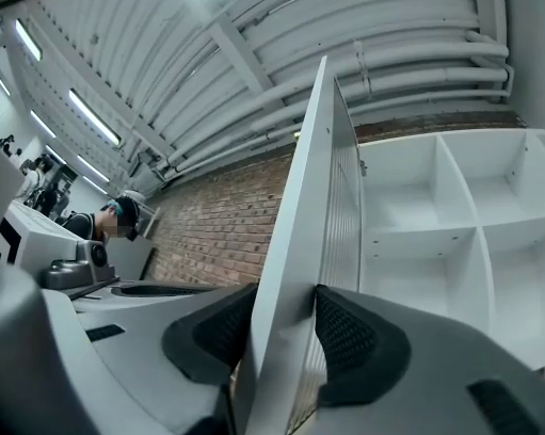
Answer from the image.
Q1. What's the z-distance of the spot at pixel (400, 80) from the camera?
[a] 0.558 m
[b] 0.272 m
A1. [a]

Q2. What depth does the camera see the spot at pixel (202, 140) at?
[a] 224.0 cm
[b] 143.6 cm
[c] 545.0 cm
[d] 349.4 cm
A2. [b]

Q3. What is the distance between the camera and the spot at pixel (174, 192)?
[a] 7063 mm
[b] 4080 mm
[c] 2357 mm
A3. [c]

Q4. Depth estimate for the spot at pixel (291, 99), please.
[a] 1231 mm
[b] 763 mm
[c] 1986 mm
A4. [a]

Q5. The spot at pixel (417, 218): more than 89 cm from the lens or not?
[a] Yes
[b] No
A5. [b]

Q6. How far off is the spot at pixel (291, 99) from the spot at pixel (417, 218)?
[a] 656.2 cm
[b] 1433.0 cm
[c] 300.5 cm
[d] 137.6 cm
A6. [d]

